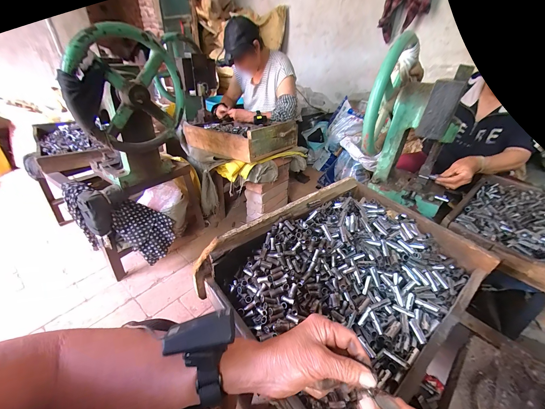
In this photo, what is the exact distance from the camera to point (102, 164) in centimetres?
82.8

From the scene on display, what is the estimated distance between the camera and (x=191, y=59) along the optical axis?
1149mm

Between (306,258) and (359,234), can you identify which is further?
(359,234)

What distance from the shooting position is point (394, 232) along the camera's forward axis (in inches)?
20.21

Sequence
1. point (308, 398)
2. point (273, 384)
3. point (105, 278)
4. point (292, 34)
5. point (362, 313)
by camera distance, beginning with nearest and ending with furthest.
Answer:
point (273, 384) → point (308, 398) → point (362, 313) → point (105, 278) → point (292, 34)

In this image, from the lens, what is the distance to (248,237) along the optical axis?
462mm

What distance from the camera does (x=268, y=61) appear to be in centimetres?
130.3

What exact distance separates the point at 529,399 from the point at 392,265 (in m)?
0.231

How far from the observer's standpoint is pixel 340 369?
23.9cm

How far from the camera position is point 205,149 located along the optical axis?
1.123 metres

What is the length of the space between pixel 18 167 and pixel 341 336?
2.231m

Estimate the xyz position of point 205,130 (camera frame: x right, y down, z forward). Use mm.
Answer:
(-308, -336, 1060)

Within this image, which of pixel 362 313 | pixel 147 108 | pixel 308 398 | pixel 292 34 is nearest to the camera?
pixel 308 398

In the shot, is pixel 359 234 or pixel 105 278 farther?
pixel 105 278

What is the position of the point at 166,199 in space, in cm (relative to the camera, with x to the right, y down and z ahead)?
(-44.1, -2.1, 96.9)

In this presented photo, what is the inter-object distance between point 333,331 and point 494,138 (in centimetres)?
106.0

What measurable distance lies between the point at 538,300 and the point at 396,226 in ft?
1.318

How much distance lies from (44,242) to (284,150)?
1.219 meters

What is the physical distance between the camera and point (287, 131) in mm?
1061

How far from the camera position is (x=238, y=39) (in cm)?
113.3

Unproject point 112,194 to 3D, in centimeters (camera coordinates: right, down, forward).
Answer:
(-54.5, -3.3, 79.2)

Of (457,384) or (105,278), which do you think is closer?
(457,384)

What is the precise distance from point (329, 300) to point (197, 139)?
96.7 cm
